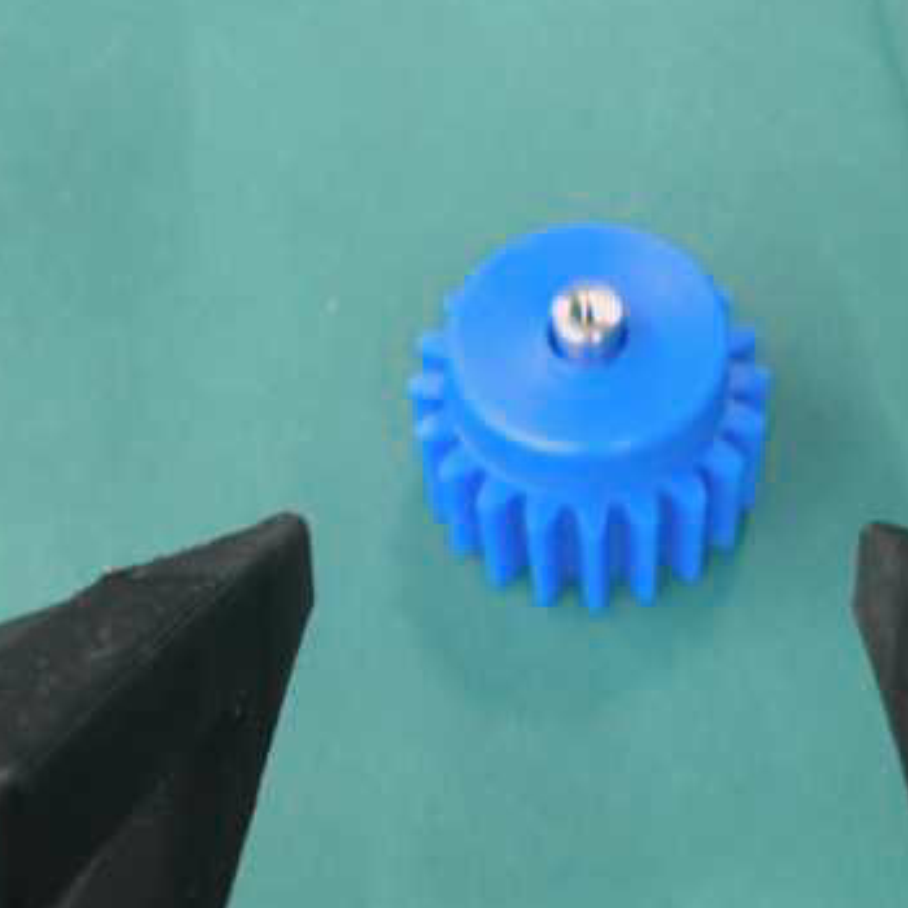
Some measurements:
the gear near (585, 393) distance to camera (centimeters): 28.4
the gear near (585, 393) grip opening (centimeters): 6.2
